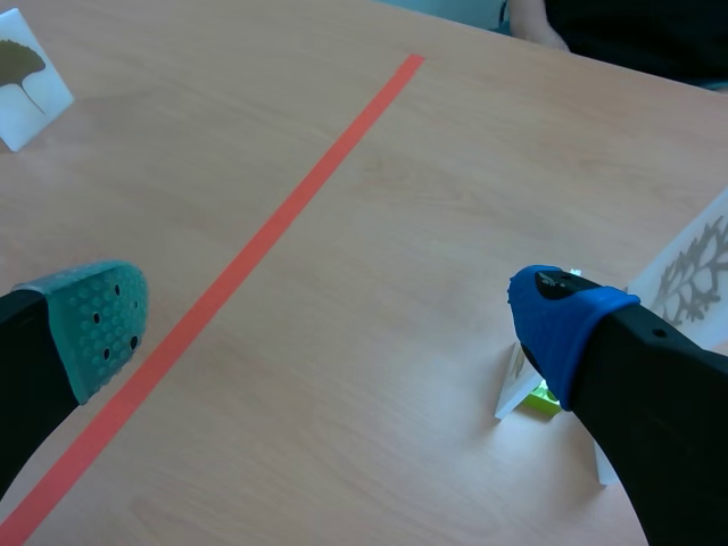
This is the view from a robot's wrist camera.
For the fan-shaped leaf near (18, 57) versus the surface at (494, 487), the deeper object is the fan-shaped leaf near (18, 57).
For the surface at (346, 356) versus the surface at (76, 352), the deeper object is the surface at (346, 356).
For the surface at (265, 51) versus the surface at (216, 142), the deeper object is the surface at (265, 51).
The surface at (131, 99) lies at roughly 49.0 cm from the camera.
